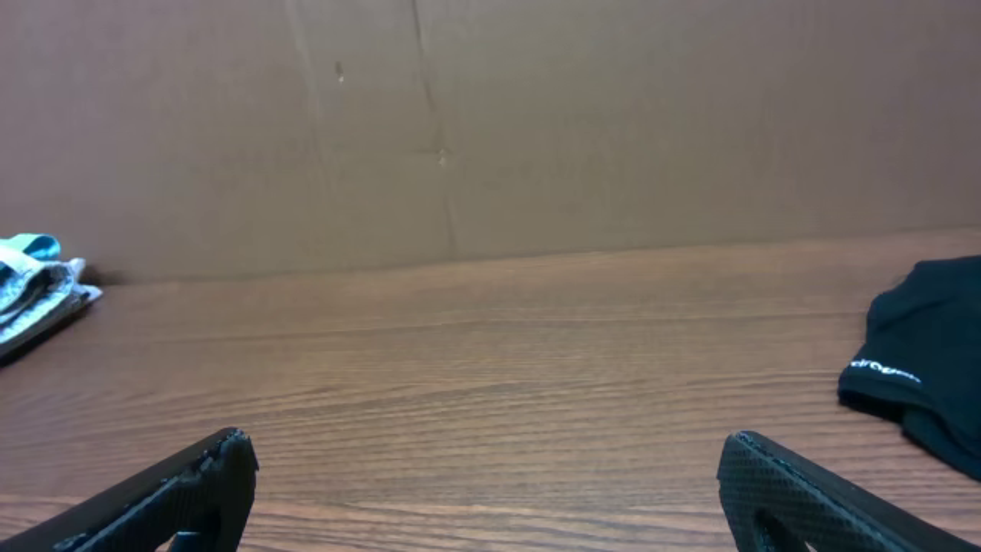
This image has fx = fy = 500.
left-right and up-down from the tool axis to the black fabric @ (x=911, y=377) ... right by 283 millimeters, then down by 129 millimeters
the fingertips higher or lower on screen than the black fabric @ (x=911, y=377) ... lower
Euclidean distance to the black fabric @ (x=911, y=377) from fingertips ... 370 millimeters
